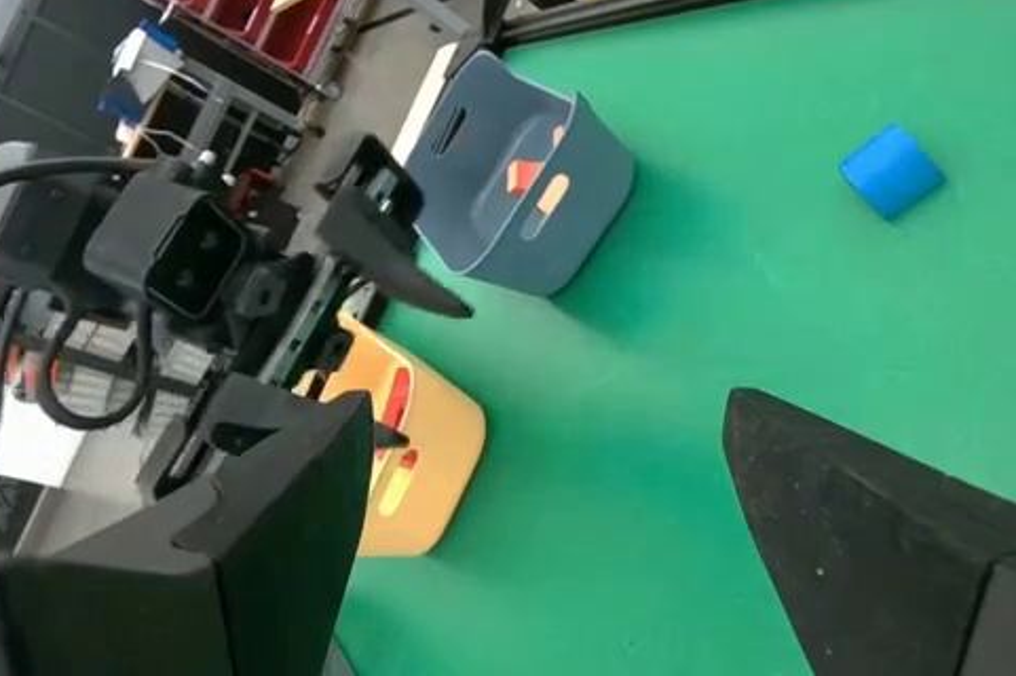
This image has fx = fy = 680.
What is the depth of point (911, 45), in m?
0.341
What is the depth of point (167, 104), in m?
3.609
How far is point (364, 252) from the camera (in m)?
0.288
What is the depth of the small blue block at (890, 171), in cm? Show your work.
True span ≈ 3.5 cm
Edges: (868, 141), (915, 204)
Span in pixels = √((915 − 868)² + (204 − 141)²) = 79 px
Distance from the camera = focal length × true span ÷ span in pixels = 680 × 3.5 ÷ 79 = 30.1 cm
